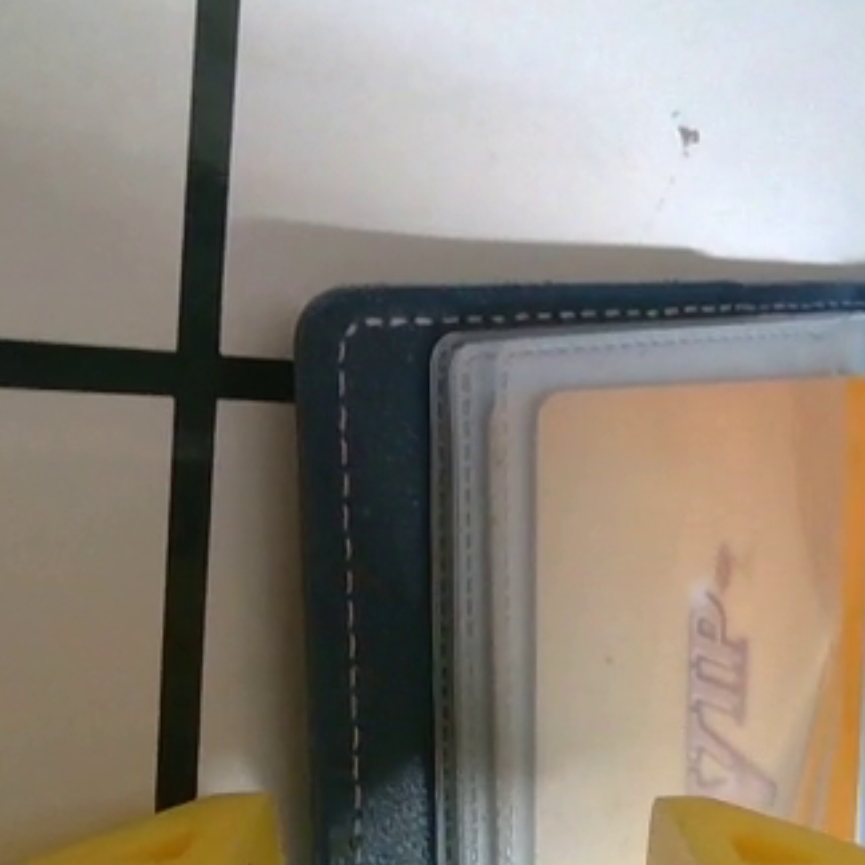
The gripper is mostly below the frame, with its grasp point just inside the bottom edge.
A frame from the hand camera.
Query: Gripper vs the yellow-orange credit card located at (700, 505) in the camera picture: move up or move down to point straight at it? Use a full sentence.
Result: It has to go up to point at the yellow-orange credit card located at (700, 505).
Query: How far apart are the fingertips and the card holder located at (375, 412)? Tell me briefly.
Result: Estimated at 1.5 inches.
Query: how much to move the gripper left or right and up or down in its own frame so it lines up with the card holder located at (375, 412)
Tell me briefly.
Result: Shift 0.3 inches to the left and 1.4 inches up.
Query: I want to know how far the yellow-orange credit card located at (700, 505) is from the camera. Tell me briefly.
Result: Approximately 4.5 inches.
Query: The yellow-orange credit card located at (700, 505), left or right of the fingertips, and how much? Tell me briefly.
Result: Close to 1.0 inches to the right.
